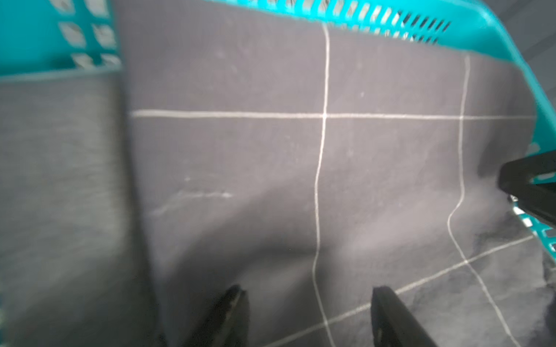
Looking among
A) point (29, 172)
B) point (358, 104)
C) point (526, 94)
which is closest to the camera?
point (29, 172)

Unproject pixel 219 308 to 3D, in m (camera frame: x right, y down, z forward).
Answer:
(-0.018, 0.041, 0.085)

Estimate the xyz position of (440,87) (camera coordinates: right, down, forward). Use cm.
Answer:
(8.7, -4.3, 12.0)

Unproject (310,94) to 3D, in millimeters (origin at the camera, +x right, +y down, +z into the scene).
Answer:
(14, -31, 100)

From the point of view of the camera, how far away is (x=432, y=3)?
0.159 meters

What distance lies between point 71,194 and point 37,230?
12 mm

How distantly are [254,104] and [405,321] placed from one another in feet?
0.275

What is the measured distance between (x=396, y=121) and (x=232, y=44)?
0.082 m

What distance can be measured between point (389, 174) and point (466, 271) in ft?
0.260

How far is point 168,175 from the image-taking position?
0.091 meters

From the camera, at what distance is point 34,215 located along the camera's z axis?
0.279 ft

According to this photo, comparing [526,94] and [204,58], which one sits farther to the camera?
[526,94]

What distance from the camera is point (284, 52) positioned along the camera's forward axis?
0.093 metres

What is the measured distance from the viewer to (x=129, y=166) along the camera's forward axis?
0.094 meters

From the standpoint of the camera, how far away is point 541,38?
259 mm

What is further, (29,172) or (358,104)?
(358,104)

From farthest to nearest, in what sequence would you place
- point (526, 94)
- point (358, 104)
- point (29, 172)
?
point (526, 94) → point (358, 104) → point (29, 172)

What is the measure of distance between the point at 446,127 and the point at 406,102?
1.33 inches

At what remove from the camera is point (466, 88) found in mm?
127

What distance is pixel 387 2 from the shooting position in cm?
14.7

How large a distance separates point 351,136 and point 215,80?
6.2 cm

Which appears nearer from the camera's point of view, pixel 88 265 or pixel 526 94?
pixel 88 265

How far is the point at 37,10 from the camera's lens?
0.100m
